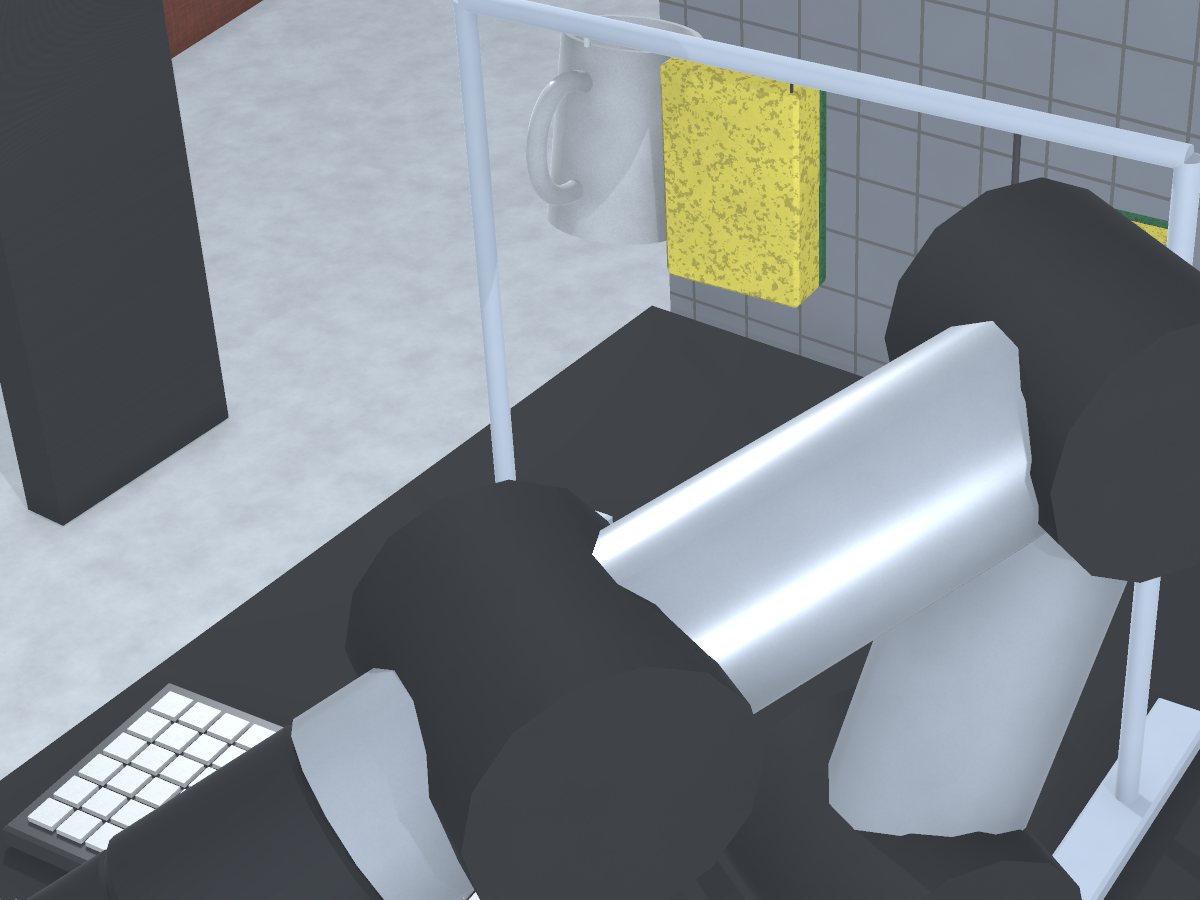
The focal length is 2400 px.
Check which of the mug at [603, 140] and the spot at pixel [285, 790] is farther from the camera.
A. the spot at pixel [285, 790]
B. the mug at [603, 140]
B. the mug at [603, 140]
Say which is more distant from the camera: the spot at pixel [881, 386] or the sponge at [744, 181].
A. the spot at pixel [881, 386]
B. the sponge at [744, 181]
B. the sponge at [744, 181]
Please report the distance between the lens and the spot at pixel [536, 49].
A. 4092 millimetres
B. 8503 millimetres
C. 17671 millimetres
A. 4092 millimetres
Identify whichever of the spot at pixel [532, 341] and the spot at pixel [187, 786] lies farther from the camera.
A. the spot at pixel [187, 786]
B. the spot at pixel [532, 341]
B. the spot at pixel [532, 341]
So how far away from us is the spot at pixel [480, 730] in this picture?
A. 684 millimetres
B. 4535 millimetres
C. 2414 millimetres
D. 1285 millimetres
A. 684 millimetres
